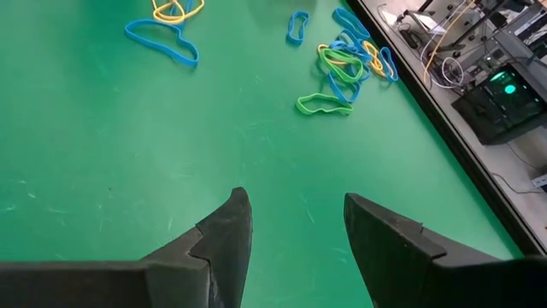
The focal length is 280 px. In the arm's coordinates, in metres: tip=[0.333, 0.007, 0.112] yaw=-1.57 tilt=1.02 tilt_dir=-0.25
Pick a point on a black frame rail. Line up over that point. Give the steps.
Black frame rail: at (517, 228)
Going straight down, the gripper lands at: (231, 266)
Error right in the image ~ 0.367 m
Error up in the image ~ 0.081 m
Image right, in the arm's axes = (cos(yaw), sin(yaw)) = (cos(-1.57), sin(-1.57)) = (0.001, -1.000)
Image up, in the arm's axes = (-sin(yaw), cos(yaw)) = (1.000, 0.001)
Move = error right * image right + error up * image up = 0.367 * (0.001, -1.000) + 0.081 * (1.000, 0.001) = (0.081, -0.367) m
Goal = tip + move = (0.333, 0.007) + (0.081, -0.367) = (0.414, -0.360) m
Length of the move = sqrt(0.081**2 + (-0.367)**2) = 0.376 m
Lined up before the move (within 0.02 m)? 0.376 >= 0.02, so no
